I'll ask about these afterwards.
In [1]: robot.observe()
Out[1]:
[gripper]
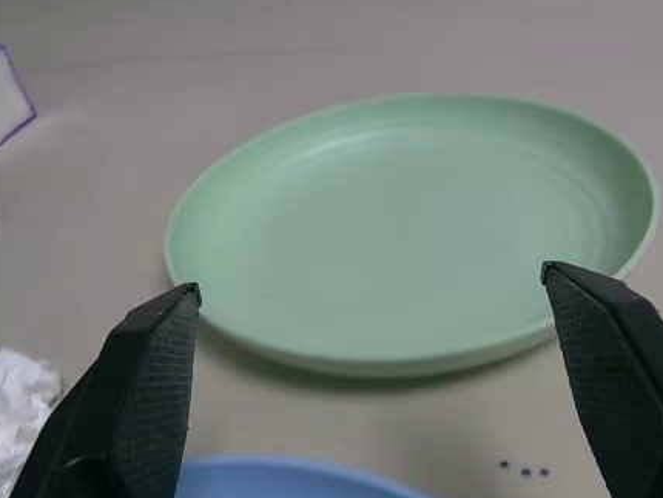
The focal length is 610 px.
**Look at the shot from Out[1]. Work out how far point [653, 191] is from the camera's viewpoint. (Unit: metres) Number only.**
0.238

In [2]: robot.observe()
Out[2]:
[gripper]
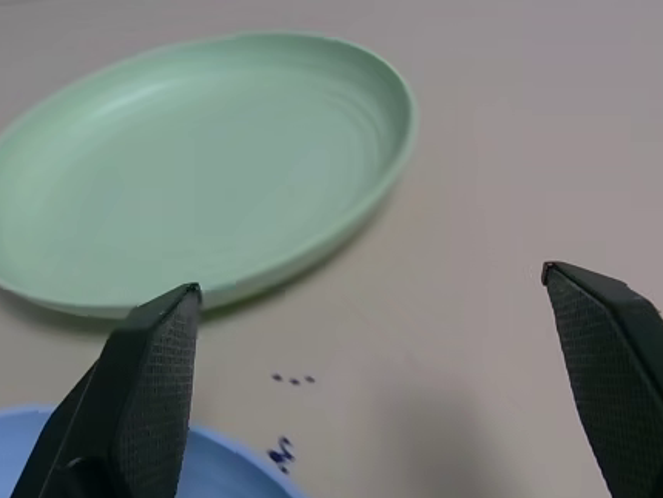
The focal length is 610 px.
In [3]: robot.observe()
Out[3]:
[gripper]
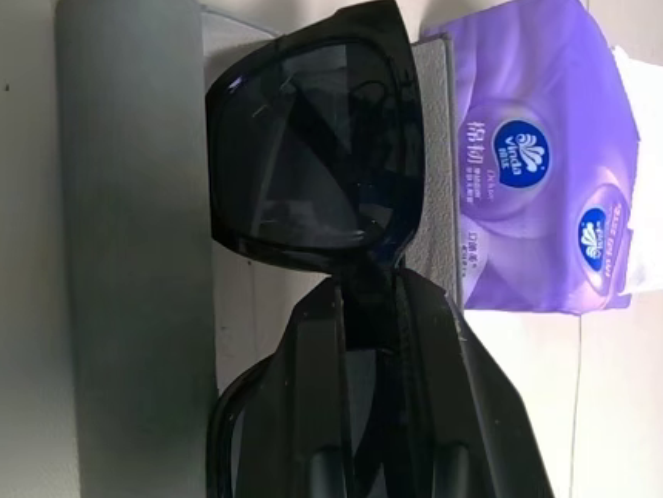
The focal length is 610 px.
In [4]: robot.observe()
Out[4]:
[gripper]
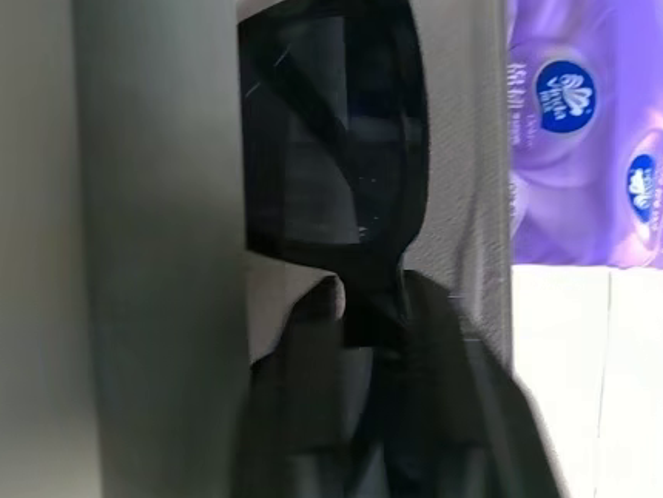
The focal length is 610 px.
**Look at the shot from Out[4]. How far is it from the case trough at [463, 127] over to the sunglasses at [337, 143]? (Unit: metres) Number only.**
0.054

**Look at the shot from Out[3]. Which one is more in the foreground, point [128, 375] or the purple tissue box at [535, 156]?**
point [128, 375]

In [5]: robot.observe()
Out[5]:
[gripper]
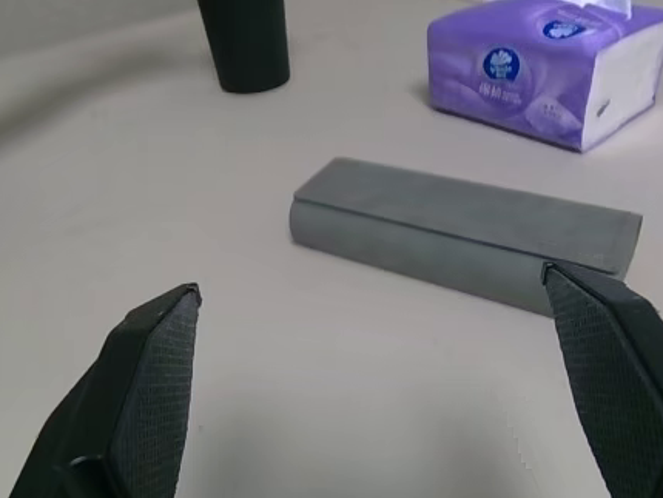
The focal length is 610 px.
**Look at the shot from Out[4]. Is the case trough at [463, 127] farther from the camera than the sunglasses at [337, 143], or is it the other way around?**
case trough

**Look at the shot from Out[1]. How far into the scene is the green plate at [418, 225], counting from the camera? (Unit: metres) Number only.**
0.266

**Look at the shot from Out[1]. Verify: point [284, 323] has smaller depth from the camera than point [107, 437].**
no

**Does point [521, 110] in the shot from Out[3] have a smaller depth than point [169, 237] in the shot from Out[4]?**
no

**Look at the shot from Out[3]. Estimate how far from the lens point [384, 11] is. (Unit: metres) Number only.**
0.133

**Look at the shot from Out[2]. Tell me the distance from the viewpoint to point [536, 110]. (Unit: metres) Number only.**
0.289

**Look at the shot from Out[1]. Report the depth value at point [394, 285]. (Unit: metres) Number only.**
0.243

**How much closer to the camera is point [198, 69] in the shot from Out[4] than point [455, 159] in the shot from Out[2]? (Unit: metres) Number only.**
0.161

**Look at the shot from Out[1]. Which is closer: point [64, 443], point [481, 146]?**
point [64, 443]

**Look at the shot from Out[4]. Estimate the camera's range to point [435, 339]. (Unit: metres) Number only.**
0.103

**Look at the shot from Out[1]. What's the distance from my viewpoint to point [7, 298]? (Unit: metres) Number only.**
0.277

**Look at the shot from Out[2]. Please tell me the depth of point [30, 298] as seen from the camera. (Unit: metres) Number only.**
0.215

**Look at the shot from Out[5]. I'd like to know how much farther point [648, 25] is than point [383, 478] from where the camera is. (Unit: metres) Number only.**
0.164

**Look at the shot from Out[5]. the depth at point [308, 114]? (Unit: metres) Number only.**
0.455

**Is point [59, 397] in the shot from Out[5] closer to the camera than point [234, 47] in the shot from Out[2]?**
yes

